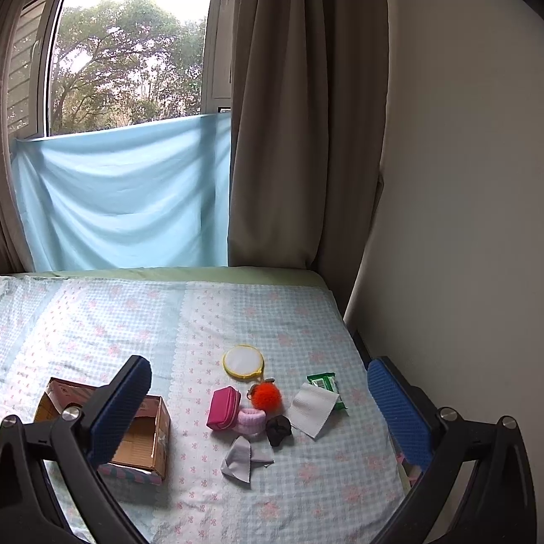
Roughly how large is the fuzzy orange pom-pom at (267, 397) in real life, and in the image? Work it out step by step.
Physical size ≈ 6.9 cm
Edge pixels: (250, 397), (281, 397)
Size in the image = 281 - 250 = 31 px
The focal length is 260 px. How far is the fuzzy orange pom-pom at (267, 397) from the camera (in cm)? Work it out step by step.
Distance = focal length * physical size / size in the image = 260 * 6.9 / 31 = 57.9 cm
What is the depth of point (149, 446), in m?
0.457
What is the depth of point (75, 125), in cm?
80.1
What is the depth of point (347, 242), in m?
0.979
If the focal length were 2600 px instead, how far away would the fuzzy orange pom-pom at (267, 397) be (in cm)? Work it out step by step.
Distance = focal length * physical size / size in the image = 2600 * 6.9 / 31 = 578.7 cm
